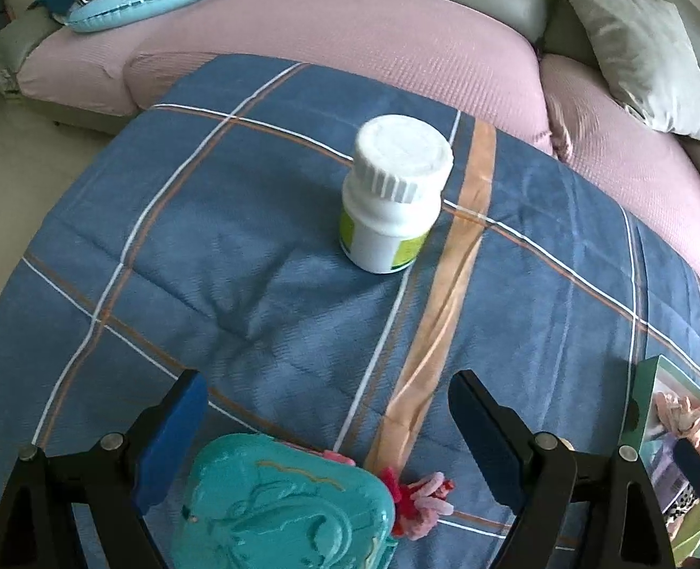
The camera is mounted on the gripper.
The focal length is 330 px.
the depth at the spot at pixel (121, 222) in cm? ~21.2 centimeters.
Which one is closer up, the point at (282, 521) or the spot at pixel (415, 115)? The point at (282, 521).
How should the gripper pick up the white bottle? Close the fingers gently around the sides of its body and lift it straight up, keeping it upright.
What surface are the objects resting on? They are on a table covered with a blue cloth that has white and brown stripes.
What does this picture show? A robot gripper's dark fingers reach over a table with a blue striped cloth, a white bottle, a teal case and some small colorful items, with a pink-covered sofa behind.
